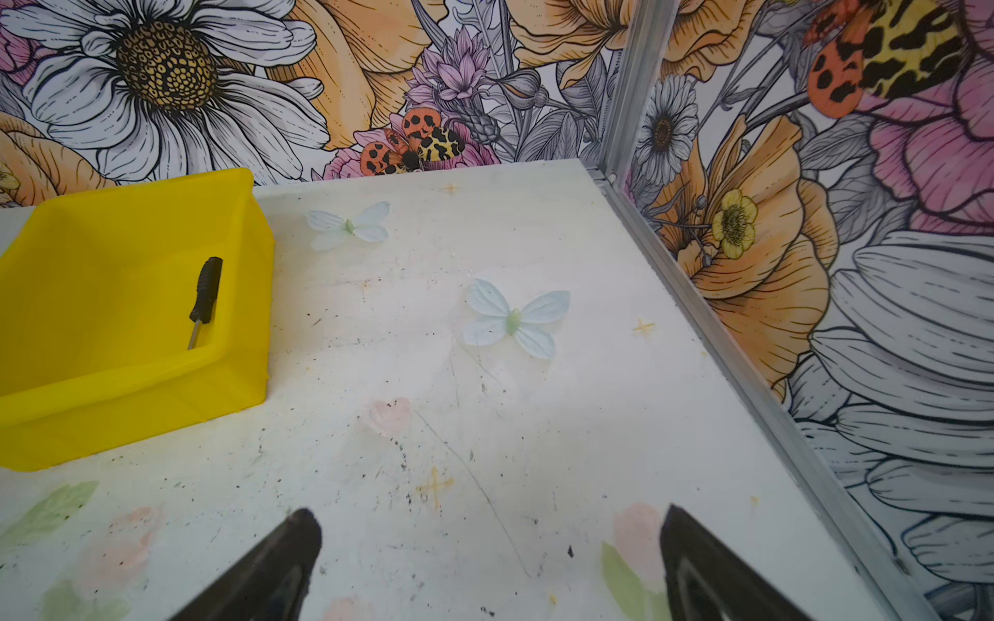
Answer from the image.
Prompt: Fingertip proximity: the screwdriver located at (208, 281) or the small yellow cross located at (436, 486)?
Response: The small yellow cross.

Prompt: What's the approach distance from the fingertips to the yellow bin located at (105, 382)?
Response: 10.9 centimeters.

Prompt: What lateral offset separates the yellow bin located at (105, 382) from the gripper's fingertips?
Response: 22.3 centimeters to the left.

